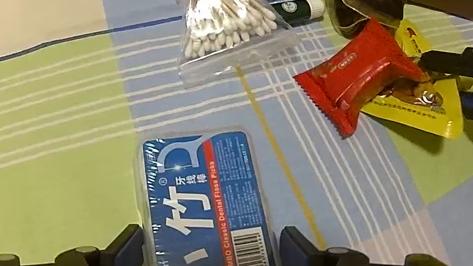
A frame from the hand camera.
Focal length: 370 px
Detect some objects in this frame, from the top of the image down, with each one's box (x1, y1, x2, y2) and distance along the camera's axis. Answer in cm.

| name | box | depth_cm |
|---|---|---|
| red snack packet | [294, 18, 428, 138] | 20.7 |
| yellow snack packet | [362, 19, 464, 139] | 19.6 |

